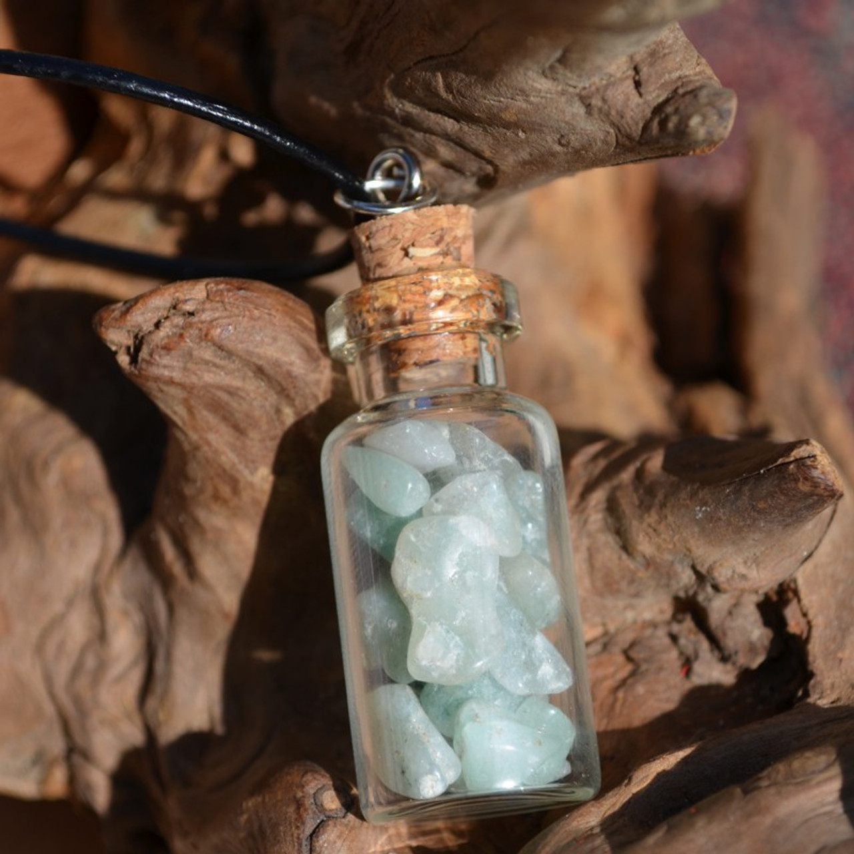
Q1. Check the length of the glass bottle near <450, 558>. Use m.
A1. Somewhere around 0.035 meters.

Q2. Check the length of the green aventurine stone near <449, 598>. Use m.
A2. Somewhere around 0.011 meters.

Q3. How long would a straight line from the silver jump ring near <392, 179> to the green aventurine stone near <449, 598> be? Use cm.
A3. Roughly 3.0 centimeters in a straight line.

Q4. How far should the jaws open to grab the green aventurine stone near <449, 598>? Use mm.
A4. Best guess: 6 millimeters.

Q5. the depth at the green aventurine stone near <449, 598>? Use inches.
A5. About 3.8 inches.

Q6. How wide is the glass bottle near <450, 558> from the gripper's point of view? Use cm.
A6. 1.5 centimeters or so.

